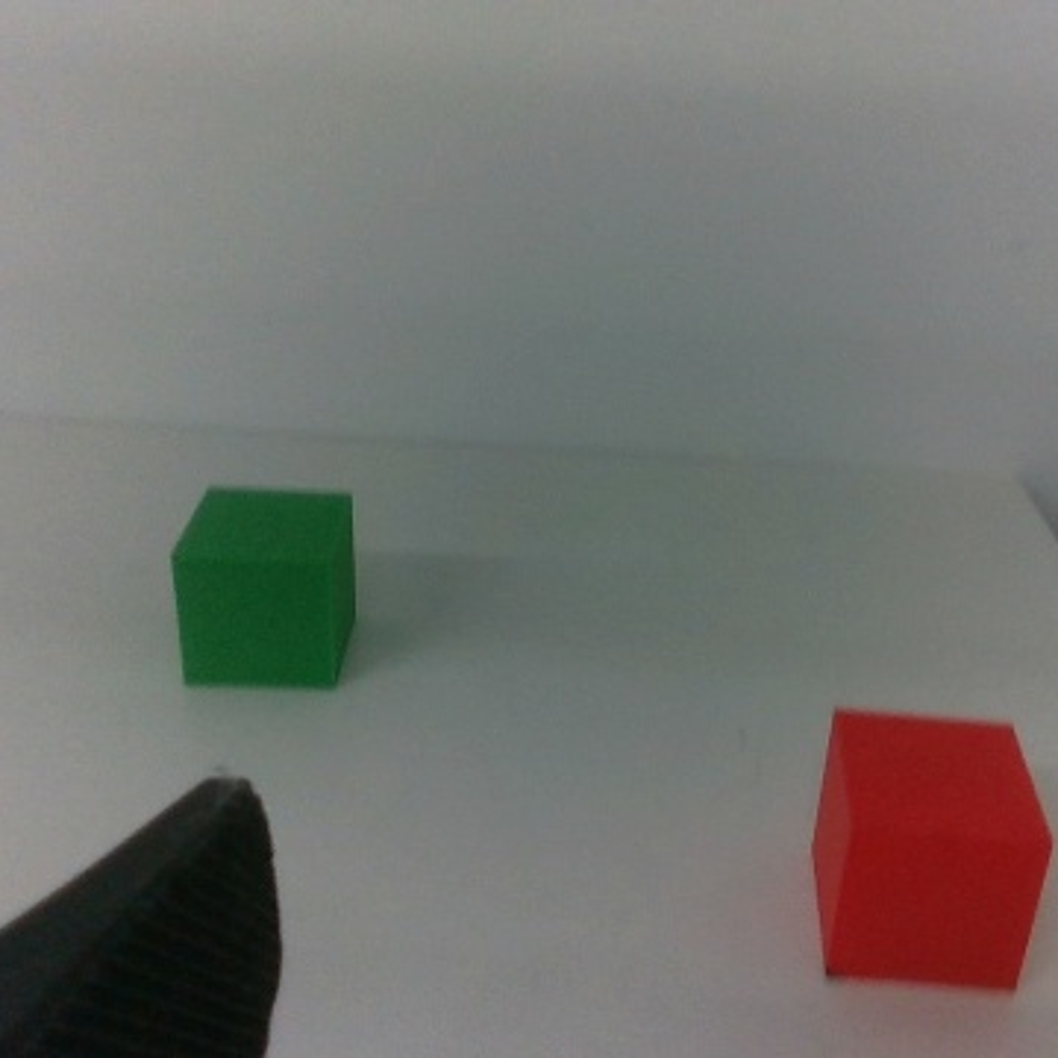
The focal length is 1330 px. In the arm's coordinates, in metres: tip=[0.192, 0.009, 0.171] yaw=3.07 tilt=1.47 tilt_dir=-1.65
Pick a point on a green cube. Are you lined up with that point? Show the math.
Green cube: pixel (265, 592)
Going straight down, the gripper lands: below the image
Offset right in the image ≈ -0.109 m
Offset up in the image ≈ 0.290 m
Image right, in the arm's axes = (cos(yaw), sin(yaw)) = (cos(3.07), sin(3.07)) = (-0.997, 0.072)
Image up, in the arm's axes = (-sin(yaw), cos(yaw)) = (-0.072, -0.997)
Move = offset right * image right + offset up * image up = -0.109 * (-0.997, 0.072) + 0.290 * (-0.072, -0.997) = (0.088, -0.297) m
New position = tip + move = (0.192, 0.009) + (0.088, -0.297) = (0.280, -0.288) m
Length of the move = sqrt(0.088^2 + (-0.297)^2) = 0.310 m
Lined up (within 0.02 m)? 0.310 >= 0.02, so no
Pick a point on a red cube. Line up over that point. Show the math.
Red cube: pixel (933, 847)
Going straight down, the gripper lands: below the image
Offset right in the image ≈ 0.085 m
Offset up in the image ≈ 0.171 m
Image right, in the arm's axes = (cos(yaw), sin(yaw)) = (cos(3.07), sin(3.07)) = (-0.997, 0.072)
Image up, in the arm's axes = (-sin(yaw), cos(yaw)) = (-0.072, -0.997)
Move = offset right * image right + offset up * image up = 0.085 * (-0.997, 0.072) + 0.171 * (-0.072, -0.997) = (-0.097, -0.164) m
New position = tip + move = (0.192, 0.009) + (-0.097, -0.164) = (0.095, -0.155) m
Length of the move = sqrt((-0.097)^2 + (-0.164)^2) = 0.191 m
Lined up already (within 0.02 m)? 0.191 >= 0.02, so no
